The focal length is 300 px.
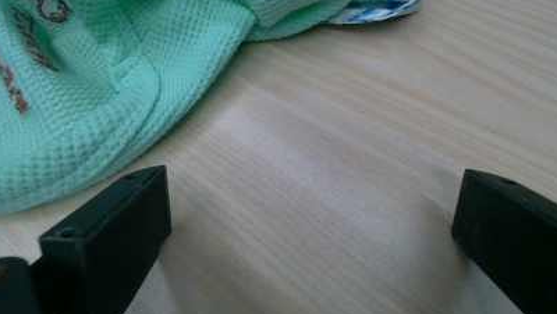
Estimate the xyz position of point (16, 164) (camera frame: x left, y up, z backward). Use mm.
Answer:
(85, -2, -98)

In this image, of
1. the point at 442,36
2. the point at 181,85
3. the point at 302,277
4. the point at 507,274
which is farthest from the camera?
the point at 442,36

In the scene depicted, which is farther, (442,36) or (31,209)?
(442,36)

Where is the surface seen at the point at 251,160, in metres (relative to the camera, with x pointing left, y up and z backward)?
(0.010, -0.001, -0.110)

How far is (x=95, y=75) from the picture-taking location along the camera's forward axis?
0.394 ft

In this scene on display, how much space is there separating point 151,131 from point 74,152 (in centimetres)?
2.5

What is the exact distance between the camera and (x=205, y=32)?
12.4cm

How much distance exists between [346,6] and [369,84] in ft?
0.136

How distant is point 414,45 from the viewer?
0.135 metres

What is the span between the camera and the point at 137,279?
0.065m

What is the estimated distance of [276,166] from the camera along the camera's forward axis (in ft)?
0.356

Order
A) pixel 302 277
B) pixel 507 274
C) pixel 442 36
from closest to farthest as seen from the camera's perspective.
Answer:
pixel 507 274 → pixel 302 277 → pixel 442 36

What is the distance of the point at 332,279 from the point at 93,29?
131mm

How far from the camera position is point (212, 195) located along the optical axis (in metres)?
0.104

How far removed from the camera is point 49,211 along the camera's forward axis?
0.335 feet

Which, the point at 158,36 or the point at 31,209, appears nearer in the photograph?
the point at 31,209

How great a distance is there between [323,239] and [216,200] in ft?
0.124

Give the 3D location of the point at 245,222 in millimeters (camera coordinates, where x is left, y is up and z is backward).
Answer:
(11, -22, -99)

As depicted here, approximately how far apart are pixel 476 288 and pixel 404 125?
0.059m

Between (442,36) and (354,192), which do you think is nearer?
(354,192)

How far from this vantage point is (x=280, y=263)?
0.306ft

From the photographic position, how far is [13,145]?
0.343 ft

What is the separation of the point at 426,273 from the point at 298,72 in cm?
8.8
